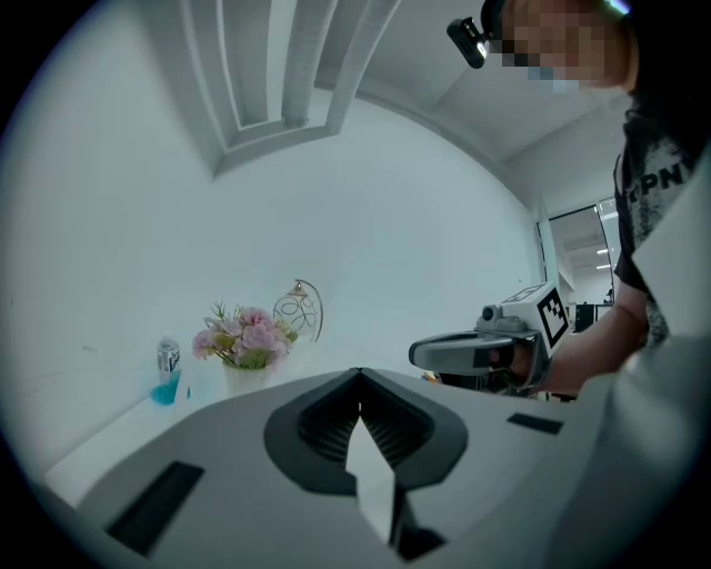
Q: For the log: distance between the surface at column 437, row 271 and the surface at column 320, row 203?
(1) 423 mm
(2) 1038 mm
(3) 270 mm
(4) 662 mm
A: 4
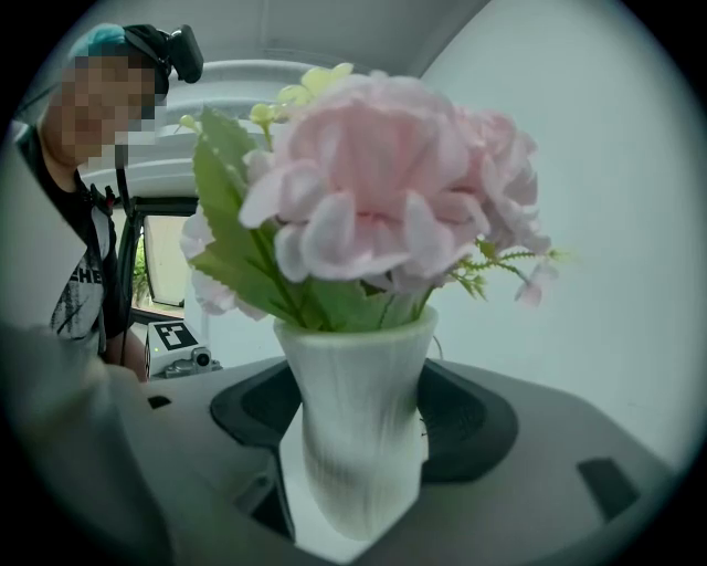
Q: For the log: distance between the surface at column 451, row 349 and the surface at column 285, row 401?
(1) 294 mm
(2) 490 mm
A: 2
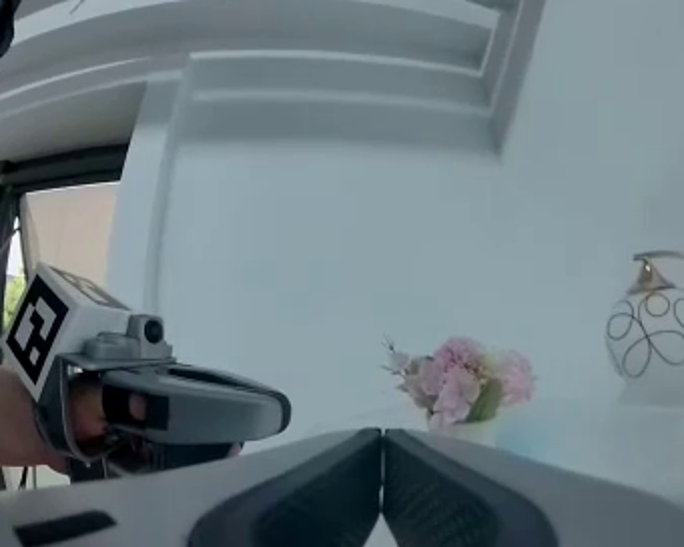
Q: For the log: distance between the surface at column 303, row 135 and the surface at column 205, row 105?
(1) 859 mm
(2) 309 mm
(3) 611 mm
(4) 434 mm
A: 2
